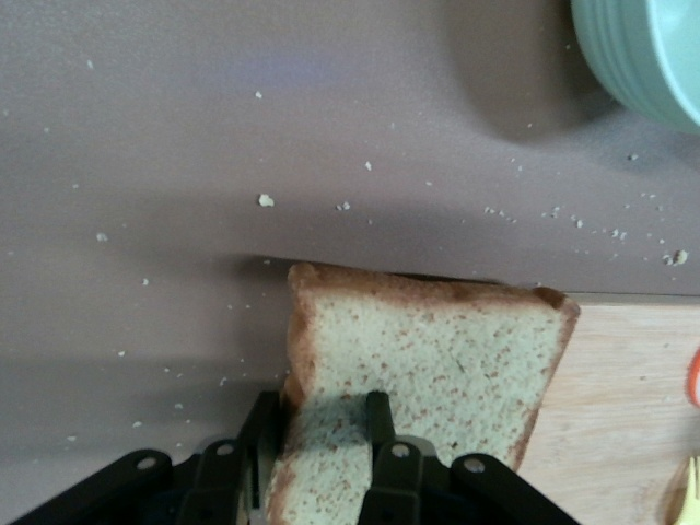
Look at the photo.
Question: How much further from the camera does the wooden board located at (623, 394) appear to be than the spot at (305, 435), in cm?
Answer: That's about 7.0 centimetres.

Question: Quick one: how much further out is the spot at (547, 152) than the spot at (83, 218), in cm?
Answer: by 4.0 centimetres

Question: Which object, the spot at (522, 311) or the spot at (522, 222), has more distance to the camera?
Answer: Probably the spot at (522, 222).

